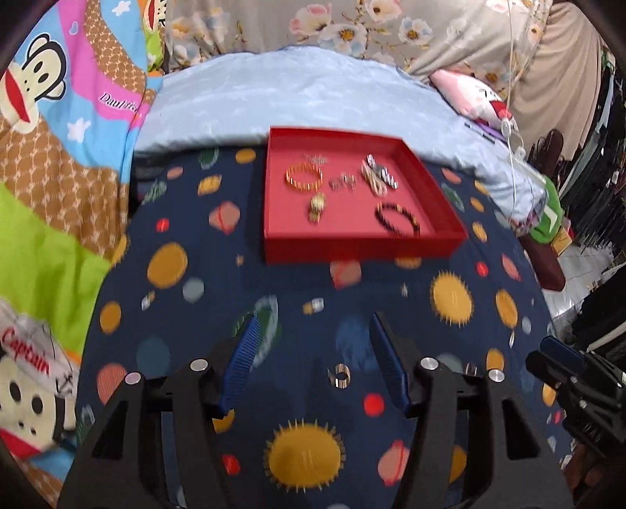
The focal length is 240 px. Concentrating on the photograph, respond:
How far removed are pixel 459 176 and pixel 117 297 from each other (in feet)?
2.082

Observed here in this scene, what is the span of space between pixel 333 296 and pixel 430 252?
0.439 ft

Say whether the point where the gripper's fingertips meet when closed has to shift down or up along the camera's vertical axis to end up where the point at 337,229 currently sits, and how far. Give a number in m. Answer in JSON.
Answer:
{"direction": "up", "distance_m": 0.066}

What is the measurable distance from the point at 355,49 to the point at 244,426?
1292 mm

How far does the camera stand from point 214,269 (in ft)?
0.796

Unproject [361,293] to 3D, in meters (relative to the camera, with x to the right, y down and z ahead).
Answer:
(0.050, 0.040, 0.247)

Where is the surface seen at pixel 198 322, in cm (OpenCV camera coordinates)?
(-11.0, 6.5, 20.6)

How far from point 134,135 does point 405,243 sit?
50.1cm

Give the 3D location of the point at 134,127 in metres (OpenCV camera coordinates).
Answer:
(-0.360, -0.255, 0.335)

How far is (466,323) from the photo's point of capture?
23.6 centimetres

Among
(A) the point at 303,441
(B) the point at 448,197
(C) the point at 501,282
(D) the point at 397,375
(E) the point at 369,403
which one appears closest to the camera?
(D) the point at 397,375

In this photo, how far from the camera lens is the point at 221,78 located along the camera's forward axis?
56.0 cm

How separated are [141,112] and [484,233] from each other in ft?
2.395

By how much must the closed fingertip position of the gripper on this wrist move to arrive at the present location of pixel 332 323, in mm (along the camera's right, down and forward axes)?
(19, 31, 94)

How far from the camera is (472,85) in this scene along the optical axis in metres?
0.685

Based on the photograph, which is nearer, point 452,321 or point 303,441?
point 303,441

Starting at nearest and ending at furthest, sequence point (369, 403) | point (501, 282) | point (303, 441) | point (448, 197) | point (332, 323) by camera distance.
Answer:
point (303, 441)
point (369, 403)
point (332, 323)
point (501, 282)
point (448, 197)

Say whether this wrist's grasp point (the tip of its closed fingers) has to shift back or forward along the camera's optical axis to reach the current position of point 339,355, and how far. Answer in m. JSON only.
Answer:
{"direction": "forward", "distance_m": 0.077}

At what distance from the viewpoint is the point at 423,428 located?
0.153 ft

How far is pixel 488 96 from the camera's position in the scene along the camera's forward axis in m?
0.662

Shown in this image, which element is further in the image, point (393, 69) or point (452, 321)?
point (393, 69)

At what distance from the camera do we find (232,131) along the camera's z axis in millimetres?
357

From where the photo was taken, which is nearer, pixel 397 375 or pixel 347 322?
pixel 397 375

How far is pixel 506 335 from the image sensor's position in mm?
228

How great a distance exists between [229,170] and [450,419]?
0.389 m

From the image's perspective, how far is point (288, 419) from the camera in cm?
16.7

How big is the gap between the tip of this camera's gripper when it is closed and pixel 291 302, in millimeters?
105
